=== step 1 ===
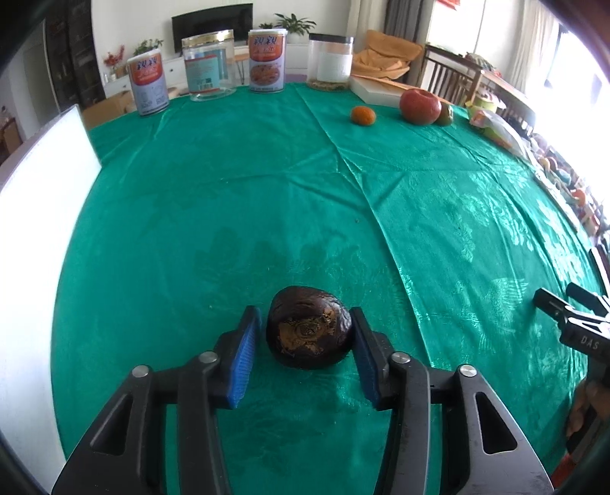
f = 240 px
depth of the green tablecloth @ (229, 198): 0.177 m
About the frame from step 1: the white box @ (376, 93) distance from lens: 0.317 m
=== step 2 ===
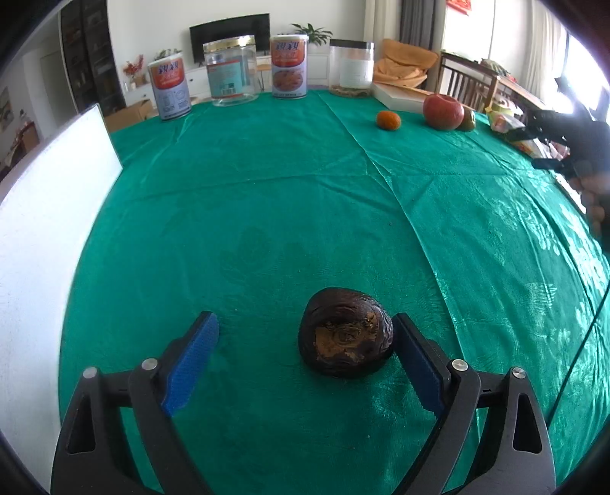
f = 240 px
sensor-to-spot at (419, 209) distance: 0.168 m
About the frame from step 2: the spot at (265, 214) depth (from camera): 0.163 m
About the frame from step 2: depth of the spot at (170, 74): 0.255 m
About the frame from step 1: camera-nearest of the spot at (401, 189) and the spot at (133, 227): The spot at (133, 227)
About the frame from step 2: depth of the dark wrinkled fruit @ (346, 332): 0.089 m
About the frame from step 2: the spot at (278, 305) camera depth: 0.122 m
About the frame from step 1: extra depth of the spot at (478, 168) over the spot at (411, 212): 0.067 m
